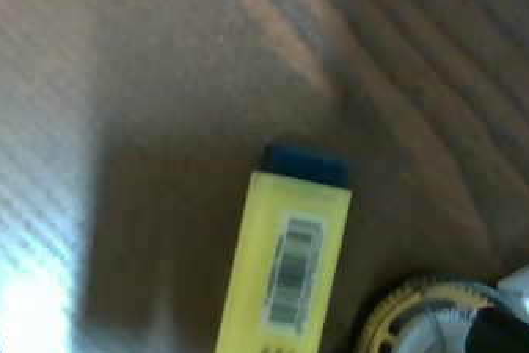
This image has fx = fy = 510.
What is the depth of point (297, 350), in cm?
12.5
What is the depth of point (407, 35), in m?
0.143
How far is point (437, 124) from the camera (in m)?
0.143
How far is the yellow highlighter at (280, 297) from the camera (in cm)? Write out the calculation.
Actual size ~ 2.4 cm
Opposite edges: (228, 287), (325, 307)
Size in the image = sqrt((325 - 228)**2 + (307 - 287)**2) = 99 px
Distance = focal length * actual size / size in the image = 510 * 2.4 / 99 = 12.4 cm
